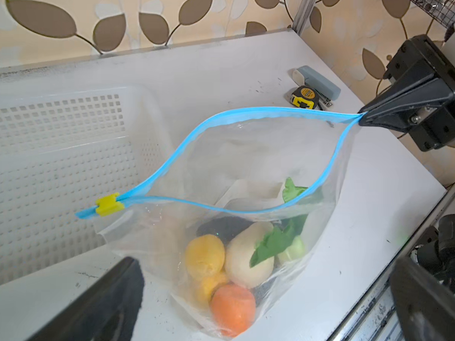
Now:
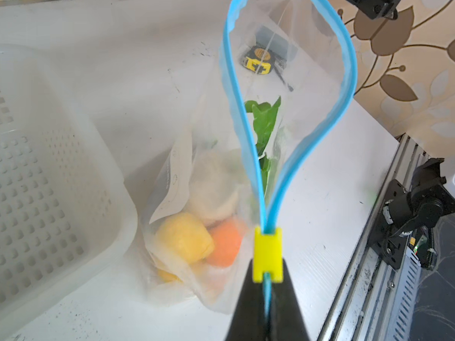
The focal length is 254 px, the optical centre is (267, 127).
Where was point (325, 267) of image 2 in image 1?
[338, 290]
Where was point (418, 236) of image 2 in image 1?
[453, 290]
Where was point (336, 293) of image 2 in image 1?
[344, 317]
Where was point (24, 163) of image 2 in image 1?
[126, 159]
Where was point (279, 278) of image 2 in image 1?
moved
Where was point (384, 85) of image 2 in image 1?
hidden
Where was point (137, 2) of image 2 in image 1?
[214, 49]
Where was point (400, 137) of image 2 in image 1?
[449, 186]
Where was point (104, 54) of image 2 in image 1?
[185, 88]
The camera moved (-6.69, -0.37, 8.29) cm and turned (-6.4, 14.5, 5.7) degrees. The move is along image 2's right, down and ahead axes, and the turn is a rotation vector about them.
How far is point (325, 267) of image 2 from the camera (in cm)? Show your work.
In image 1: (338, 290)
Lens distortion: small, but non-square pixels can throw off triangulation
Depth ≈ 41.9 cm
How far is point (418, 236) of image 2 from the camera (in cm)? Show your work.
In image 1: (453, 290)
Lens distortion: small, but non-square pixels can throw off triangulation
Depth ≈ 53.9 cm
